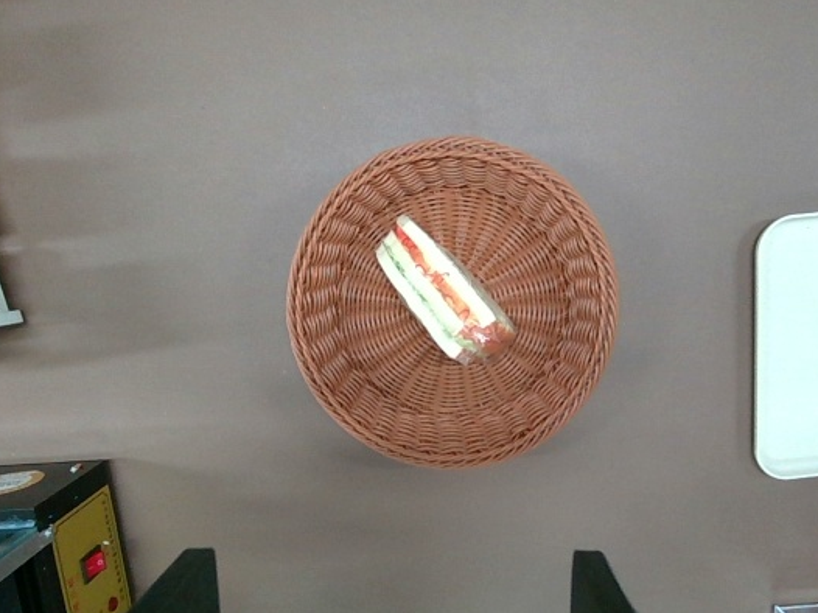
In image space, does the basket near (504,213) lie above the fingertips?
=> yes
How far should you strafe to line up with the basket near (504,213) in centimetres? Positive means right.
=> 7.0
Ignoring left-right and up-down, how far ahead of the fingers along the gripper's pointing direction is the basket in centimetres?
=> 41.7
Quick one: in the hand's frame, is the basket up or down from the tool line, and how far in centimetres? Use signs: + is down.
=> -12.5
